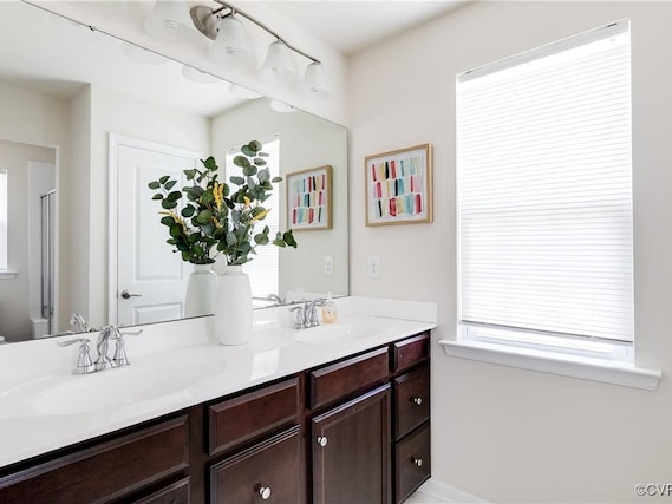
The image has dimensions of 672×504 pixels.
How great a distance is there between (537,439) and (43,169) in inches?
82.6

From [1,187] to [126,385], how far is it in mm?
685

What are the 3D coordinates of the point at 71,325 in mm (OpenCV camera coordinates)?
(-840, 232, 1210)

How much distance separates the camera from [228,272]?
1.47 m

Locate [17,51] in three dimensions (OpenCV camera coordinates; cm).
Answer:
(-95, -60, 113)

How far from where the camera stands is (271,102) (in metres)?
1.82

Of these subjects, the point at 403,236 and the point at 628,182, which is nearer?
the point at 628,182

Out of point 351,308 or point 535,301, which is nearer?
point 535,301

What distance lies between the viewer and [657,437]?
4.57ft

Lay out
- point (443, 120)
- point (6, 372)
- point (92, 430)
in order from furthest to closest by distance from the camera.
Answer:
point (443, 120) > point (6, 372) > point (92, 430)

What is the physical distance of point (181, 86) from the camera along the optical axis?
4.95 feet

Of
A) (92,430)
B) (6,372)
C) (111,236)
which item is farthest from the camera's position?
(111,236)

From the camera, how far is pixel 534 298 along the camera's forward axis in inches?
65.9

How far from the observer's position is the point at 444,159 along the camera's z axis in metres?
1.91

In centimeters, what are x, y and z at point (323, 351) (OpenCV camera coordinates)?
(-5, 36, 138)

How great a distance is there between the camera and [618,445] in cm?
146

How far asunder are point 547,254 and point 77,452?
67.3 inches

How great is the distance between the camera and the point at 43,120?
117 cm

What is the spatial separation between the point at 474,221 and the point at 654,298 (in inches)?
28.8

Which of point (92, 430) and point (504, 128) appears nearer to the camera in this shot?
point (92, 430)

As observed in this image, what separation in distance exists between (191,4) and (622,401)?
7.29 feet

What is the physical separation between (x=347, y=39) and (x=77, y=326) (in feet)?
6.12

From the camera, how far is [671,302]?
53.6 inches
